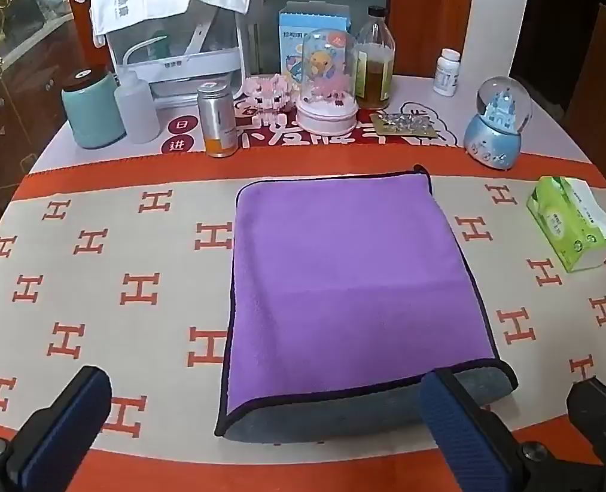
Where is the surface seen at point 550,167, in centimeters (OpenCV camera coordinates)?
(48.5, -15.6, 58.6)

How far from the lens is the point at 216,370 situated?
0.338 m

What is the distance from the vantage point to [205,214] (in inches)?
18.61

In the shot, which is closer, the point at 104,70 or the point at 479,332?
the point at 479,332

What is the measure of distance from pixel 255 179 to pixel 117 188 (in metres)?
0.214

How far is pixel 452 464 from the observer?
87 millimetres

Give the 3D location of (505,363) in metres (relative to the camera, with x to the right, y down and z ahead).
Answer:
(0.207, 0.113, 0.316)

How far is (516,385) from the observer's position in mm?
307

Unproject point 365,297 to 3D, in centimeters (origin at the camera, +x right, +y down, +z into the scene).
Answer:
(6.8, 5.5, 39.3)

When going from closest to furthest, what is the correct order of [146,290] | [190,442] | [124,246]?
1. [190,442]
2. [146,290]
3. [124,246]

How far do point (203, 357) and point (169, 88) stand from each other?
0.539 meters

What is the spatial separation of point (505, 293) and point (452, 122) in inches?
15.25

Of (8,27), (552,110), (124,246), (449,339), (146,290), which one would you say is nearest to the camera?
(449,339)

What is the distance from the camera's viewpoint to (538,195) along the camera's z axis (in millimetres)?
472

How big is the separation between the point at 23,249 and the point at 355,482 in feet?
1.723

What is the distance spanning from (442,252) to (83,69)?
0.652 m

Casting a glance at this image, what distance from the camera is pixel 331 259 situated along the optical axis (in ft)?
1.389

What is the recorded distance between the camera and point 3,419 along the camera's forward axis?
0.890ft

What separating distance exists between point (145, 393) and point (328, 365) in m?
0.183

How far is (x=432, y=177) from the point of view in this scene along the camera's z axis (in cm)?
53.5

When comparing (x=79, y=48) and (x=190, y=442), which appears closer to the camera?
(x=190, y=442)

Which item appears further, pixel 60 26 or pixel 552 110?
pixel 552 110

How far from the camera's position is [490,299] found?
0.399 metres
